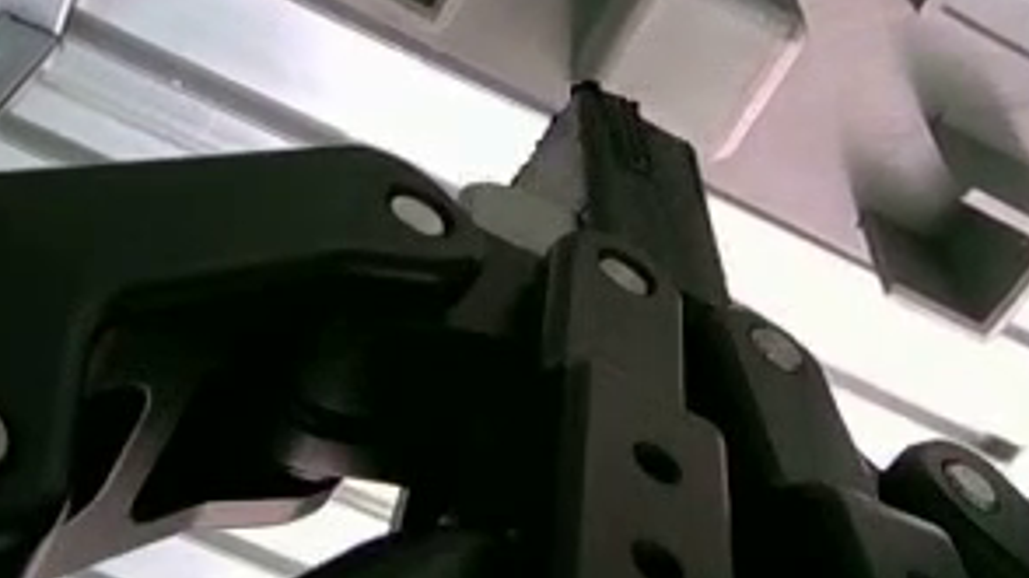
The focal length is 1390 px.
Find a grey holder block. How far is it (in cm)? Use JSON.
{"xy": [971, 267], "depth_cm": 37.6}
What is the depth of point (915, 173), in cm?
38.4
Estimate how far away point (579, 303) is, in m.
0.112
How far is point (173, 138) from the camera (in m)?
0.400
